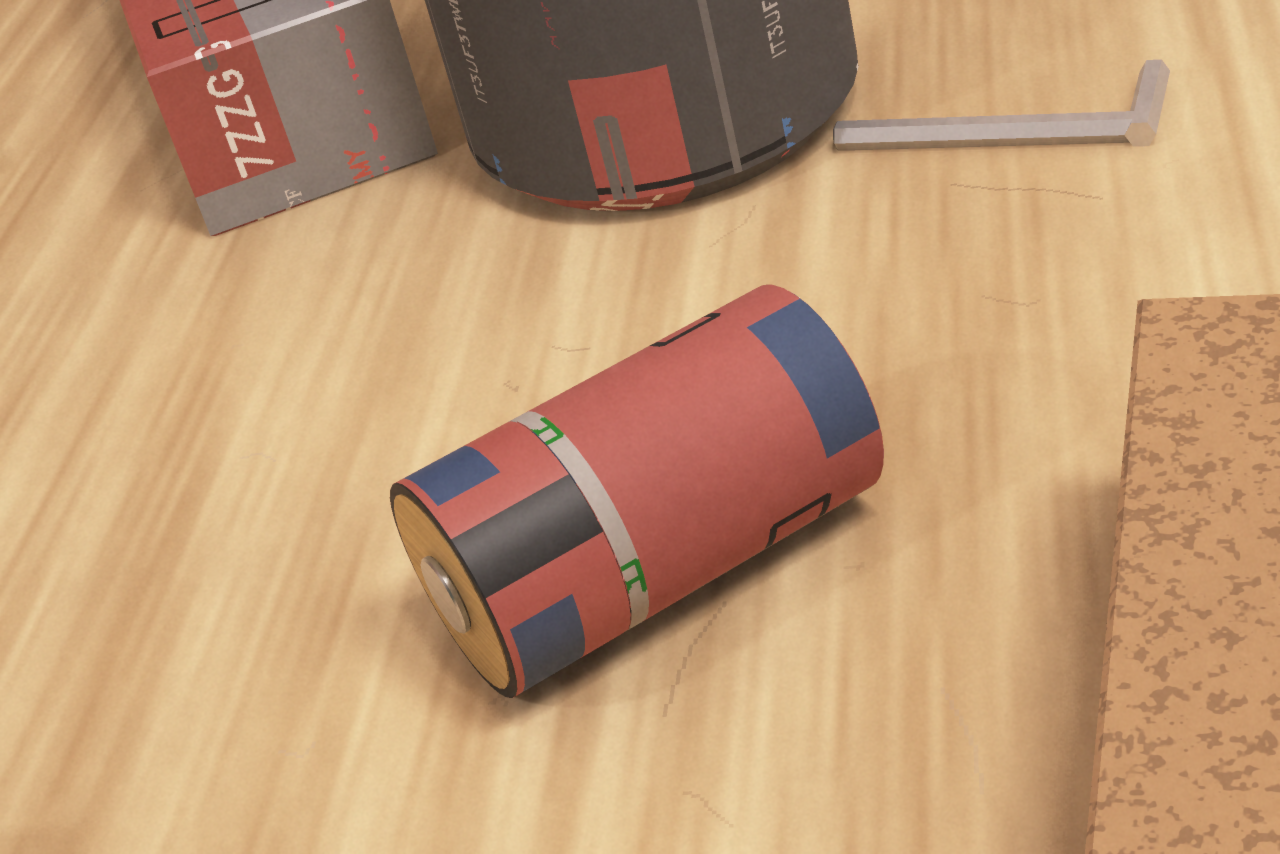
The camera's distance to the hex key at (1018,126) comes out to 36.2 cm.
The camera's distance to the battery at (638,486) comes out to 26.7 cm.
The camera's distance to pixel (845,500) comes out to 28.8 cm.
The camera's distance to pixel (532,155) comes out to 37.0 cm.
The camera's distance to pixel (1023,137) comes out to 36.2 cm.
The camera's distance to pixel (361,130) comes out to 40.1 cm.
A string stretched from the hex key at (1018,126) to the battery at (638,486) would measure 13.2 cm.
